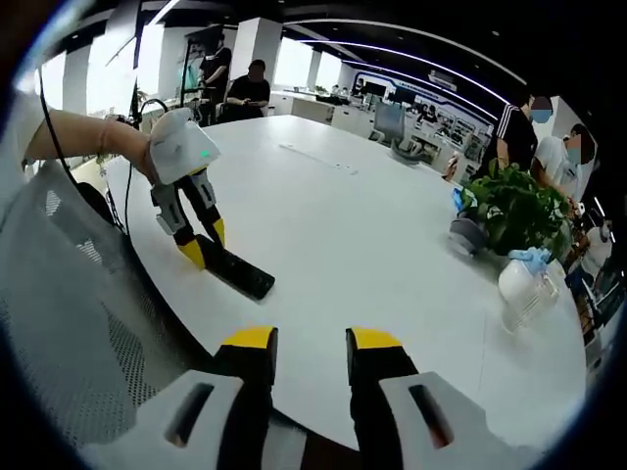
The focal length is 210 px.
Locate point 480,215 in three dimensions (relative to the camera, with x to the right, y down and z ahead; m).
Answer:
(0.453, -0.052, 0.418)

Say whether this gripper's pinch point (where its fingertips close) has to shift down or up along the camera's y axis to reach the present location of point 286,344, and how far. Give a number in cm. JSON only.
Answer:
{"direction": "down", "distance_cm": 7.2}

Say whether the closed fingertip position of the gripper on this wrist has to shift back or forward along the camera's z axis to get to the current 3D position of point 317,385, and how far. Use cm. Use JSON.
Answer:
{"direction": "forward", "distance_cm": 5.6}

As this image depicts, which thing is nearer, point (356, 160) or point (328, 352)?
point (328, 352)

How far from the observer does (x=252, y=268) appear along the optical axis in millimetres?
271

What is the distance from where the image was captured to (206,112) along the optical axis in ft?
6.638

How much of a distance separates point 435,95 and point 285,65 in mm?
4099

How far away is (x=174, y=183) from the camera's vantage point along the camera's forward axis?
0.212 meters

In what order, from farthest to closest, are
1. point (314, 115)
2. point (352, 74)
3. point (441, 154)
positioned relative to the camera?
point (352, 74)
point (314, 115)
point (441, 154)

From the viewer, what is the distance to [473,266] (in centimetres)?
38.6

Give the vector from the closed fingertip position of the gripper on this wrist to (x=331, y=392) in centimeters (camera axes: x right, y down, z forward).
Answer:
(1.0, 11.8, 5.1)

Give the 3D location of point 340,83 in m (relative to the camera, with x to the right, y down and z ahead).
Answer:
(0.851, -4.547, 4.943)

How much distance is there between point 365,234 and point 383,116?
2433 mm

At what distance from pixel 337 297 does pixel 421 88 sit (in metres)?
6.234

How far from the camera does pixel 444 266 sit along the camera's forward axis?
368 millimetres

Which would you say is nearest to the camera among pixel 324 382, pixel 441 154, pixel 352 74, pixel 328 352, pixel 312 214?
pixel 324 382

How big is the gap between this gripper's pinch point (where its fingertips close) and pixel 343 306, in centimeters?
15.0

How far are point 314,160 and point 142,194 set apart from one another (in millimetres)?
525

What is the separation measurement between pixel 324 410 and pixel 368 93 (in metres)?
6.350

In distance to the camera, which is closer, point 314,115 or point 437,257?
point 437,257

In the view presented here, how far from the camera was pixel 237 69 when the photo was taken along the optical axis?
3312mm

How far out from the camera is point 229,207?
385 millimetres

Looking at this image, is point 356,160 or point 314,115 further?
point 314,115

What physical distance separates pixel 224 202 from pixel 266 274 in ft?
0.695

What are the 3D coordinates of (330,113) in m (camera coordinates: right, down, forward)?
(0.301, -1.981, 2.925)

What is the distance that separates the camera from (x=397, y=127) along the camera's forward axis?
85.14 inches

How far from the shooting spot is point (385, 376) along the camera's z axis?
0.063m
